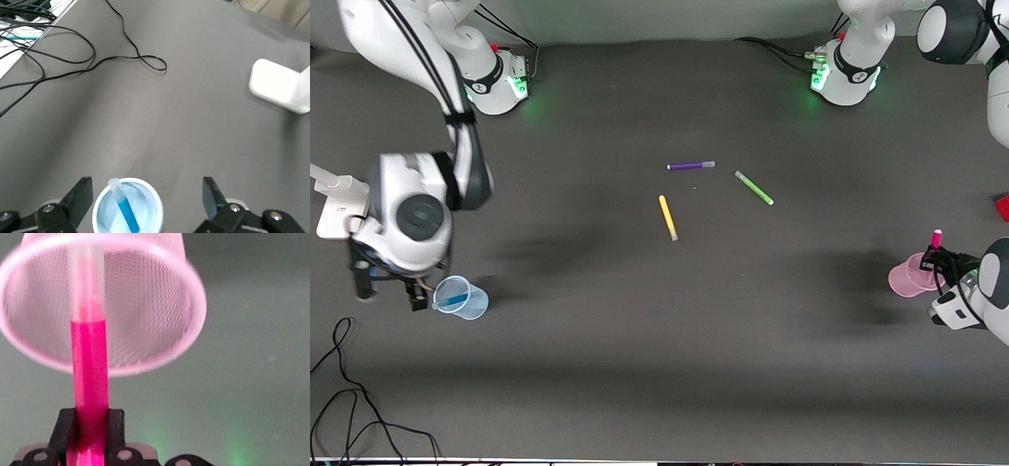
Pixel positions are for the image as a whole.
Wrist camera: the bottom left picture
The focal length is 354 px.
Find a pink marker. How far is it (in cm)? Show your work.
Location: (89, 381)
Endpoints: (73, 384), (108, 383)
Size in pixels = sqrt((108 - 73)^2 + (384 - 383)^2) = 35 px
Actual size ≈ 1.4 cm
Depth = focal length * actual size / size in pixels = 354 * 1.4 / 35 = 14.2 cm
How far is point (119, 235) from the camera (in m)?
0.114
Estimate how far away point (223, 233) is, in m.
0.231
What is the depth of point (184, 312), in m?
0.158
